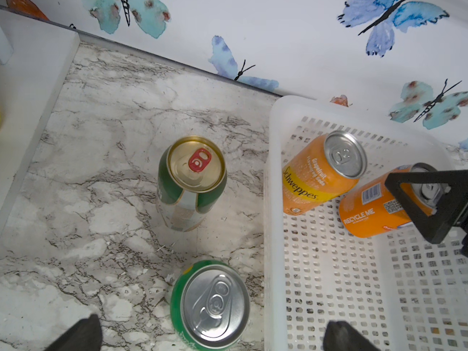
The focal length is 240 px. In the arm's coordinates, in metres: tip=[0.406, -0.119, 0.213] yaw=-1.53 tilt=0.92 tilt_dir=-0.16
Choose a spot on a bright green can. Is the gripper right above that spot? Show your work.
Bright green can: at (210, 307)
Going straight down, the gripper lands at: (180, 323)
Offset right in the image ≈ 0.021 m
Offset up in the image ≈ 0.009 m
Image right, in the arm's axes = (cos(yaw), sin(yaw)) = (cos(-1.53), sin(-1.53)) = (0.041, -0.999)
Image up, in the arm's axes = (-sin(yaw), cos(yaw)) = (0.999, 0.041)
Move = offset right · image right + offset up · image up = 0.021 · (0.041, -0.999) + 0.009 · (0.999, 0.041) = (0.010, -0.021) m
New position = tip + move = (0.406, -0.119) + (0.010, -0.021) = (0.416, -0.140) m
Distance to move = √(0.010² + (-0.021)²) = 0.023 m
Lined up (within 0.02 m)? 0.023 ≥ 0.02, so no
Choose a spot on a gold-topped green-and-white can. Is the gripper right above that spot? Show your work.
Gold-topped green-and-white can: at (191, 183)
Going straight down, the gripper lands at: (180, 323)
Offset right in the image ≈ 0.003 m
Offset up in the image ≈ 0.101 m
Image right, in the arm's axes = (cos(yaw), sin(yaw)) = (cos(-1.53), sin(-1.53)) = (0.041, -0.999)
Image up, in the arm's axes = (-sin(yaw), cos(yaw)) = (0.999, 0.041)
Move = offset right · image right + offset up · image up = 0.003 · (0.041, -0.999) + 0.101 · (0.999, 0.041) = (0.101, 0.001) m
New position = tip + move = (0.406, -0.119) + (0.101, 0.001) = (0.507, -0.118) m
Distance to move = √(0.101² + 0.001²) = 0.101 m
Lined up (within 0.02 m)? 0.101 ≥ 0.02, so no
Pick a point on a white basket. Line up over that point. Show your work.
White basket: at (274, 236)
Going straight down, the gripper lands at: (180, 323)
Offset right in the image ≈ 0.083 m
Offset up in the image ≈ 0.066 m
Image right, in the arm's axes = (cos(yaw), sin(yaw)) = (cos(-1.53), sin(-1.53)) = (0.041, -0.999)
Image up, in the arm's axes = (-sin(yaw), cos(yaw)) = (0.999, 0.041)
Move = offset right · image right + offset up · image up = 0.083 · (0.041, -0.999) + 0.066 · (0.999, 0.041) = (0.069, -0.080) m
New position = tip + move = (0.406, -0.119) + (0.069, -0.080) = (0.475, -0.199) m
Distance to move = √(0.069² + (-0.080)²) = 0.106 m
Lined up before the move (within 0.02 m)? 0.106 ≥ 0.02, so no
